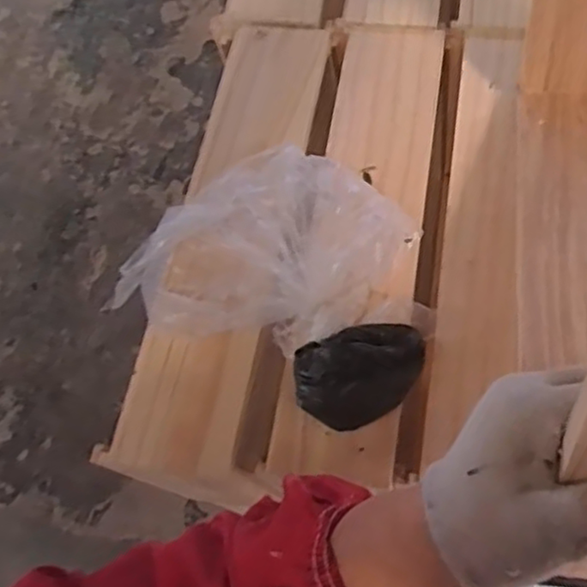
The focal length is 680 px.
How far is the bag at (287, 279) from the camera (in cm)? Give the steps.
Endpoints: (157, 224), (423, 365)
Real span ≈ 24.4 cm
Span in the image = √((423 - 157)² + (365 - 224)²) = 301 px
Distance from the camera = focal length · real span / span in the image = 680 · 24.4 / 301 = 55.1 cm
